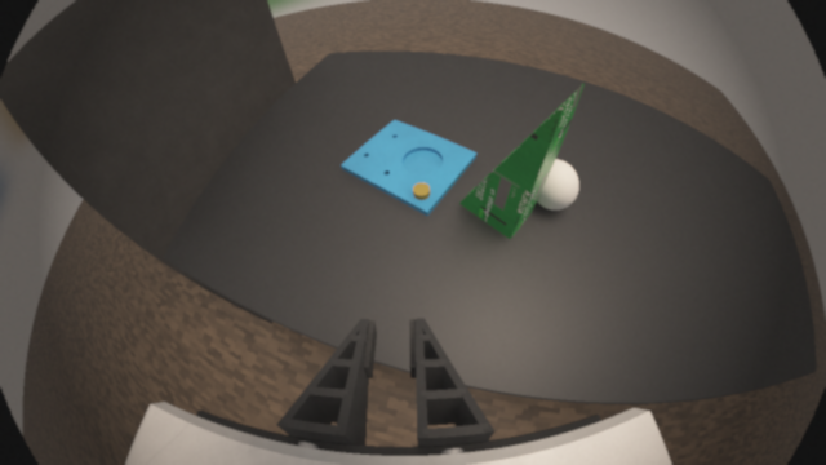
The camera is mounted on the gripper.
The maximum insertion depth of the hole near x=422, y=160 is 0.7 centimetres.
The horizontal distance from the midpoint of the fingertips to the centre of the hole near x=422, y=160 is 23.7 centimetres.
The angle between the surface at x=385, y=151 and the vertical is 90 degrees.
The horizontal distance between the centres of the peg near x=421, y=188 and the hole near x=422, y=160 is 5.6 centimetres.
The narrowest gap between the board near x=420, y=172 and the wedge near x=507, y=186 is 2.0 centimetres.
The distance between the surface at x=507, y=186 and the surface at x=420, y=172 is 13.8 centimetres.
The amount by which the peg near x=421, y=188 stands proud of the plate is 0.9 centimetres.
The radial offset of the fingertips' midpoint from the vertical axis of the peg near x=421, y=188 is 18.1 centimetres.
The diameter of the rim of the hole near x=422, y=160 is 5.3 centimetres.
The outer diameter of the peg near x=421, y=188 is 2.0 centimetres.
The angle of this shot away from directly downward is 31 degrees.
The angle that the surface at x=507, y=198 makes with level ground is 90 degrees.
